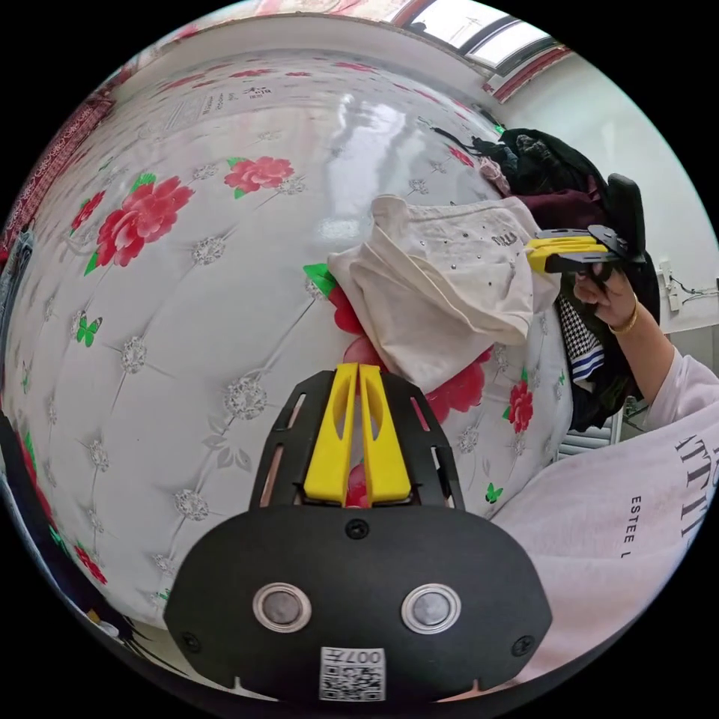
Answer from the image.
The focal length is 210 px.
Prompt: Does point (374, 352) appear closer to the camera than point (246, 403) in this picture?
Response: No.

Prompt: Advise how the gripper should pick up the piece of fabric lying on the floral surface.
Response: Pinch a raised fold or edge gently between the jaws and lift slowly so the fabric doesn't slip or snag.

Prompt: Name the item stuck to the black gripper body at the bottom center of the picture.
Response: A QR code label

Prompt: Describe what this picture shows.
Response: A fisheye view shows a black and yellow gripper over a glossy white surface with red flowers, where a cream-colored piece of fabric lies near a person holding a second gripper, with a pile of dark clothes behind.

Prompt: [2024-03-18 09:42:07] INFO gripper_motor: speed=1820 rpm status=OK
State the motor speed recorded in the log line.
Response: 1820 rpm

